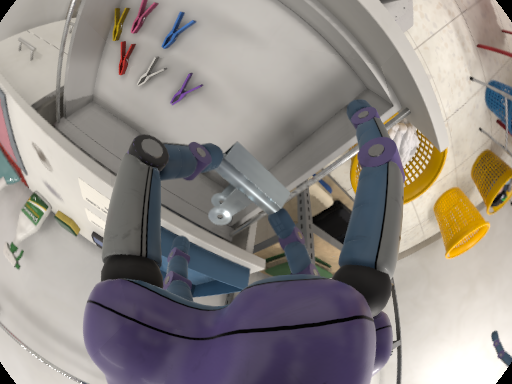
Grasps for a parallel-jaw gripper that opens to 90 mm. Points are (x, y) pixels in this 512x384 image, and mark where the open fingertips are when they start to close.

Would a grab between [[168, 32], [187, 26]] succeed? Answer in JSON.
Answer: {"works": false, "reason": "finger_hits_object"}

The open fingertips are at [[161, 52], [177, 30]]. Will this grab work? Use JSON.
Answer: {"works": false, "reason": "finger_hits_object"}

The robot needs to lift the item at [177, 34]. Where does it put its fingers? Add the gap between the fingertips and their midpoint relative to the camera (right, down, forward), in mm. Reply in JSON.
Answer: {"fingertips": [[170, 23], [184, 39]], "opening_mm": 47, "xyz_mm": [-139, -283, 217]}

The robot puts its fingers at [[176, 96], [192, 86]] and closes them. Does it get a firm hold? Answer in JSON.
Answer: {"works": false, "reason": "too_narrow"}

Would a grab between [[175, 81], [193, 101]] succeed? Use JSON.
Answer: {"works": true}

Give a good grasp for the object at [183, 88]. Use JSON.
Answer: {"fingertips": [[177, 83], [191, 99]]}

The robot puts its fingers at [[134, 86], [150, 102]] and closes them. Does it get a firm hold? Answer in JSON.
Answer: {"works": false, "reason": "misses"}

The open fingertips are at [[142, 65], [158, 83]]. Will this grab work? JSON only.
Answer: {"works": true}

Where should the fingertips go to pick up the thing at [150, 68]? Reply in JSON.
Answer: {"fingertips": [[145, 66], [156, 81]]}

